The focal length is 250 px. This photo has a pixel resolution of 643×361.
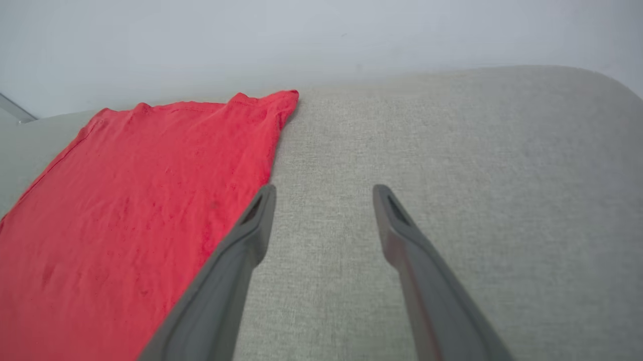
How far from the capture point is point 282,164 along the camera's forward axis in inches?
9.56

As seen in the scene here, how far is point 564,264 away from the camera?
158 mm

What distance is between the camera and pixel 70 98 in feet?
2.093

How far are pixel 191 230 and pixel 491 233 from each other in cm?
24.2

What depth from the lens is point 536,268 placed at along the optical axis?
0.159 metres

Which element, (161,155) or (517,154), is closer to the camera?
(517,154)

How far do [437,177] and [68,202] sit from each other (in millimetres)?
392

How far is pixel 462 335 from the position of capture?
2.15 inches

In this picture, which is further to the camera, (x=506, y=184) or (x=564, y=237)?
(x=506, y=184)

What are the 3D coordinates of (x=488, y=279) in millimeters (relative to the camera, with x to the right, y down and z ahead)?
(112, 68, 160)

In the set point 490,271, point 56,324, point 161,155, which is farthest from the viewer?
point 161,155

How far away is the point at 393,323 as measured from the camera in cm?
15.4

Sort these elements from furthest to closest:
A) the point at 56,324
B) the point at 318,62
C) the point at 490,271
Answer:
1. the point at 318,62
2. the point at 56,324
3. the point at 490,271

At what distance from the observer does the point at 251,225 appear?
0.080m

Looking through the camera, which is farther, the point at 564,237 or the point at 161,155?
the point at 161,155

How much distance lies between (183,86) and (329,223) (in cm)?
55.3

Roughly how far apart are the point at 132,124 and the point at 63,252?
7.47 inches

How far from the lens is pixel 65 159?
32.0 cm

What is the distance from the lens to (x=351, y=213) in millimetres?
200

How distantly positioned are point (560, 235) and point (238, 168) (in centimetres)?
27.2

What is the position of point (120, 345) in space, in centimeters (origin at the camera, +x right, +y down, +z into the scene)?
(-14.7, 12.4, 17.2)

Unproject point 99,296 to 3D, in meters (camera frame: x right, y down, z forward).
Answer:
(-0.184, 0.099, 0.195)

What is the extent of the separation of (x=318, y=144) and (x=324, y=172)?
0.038m
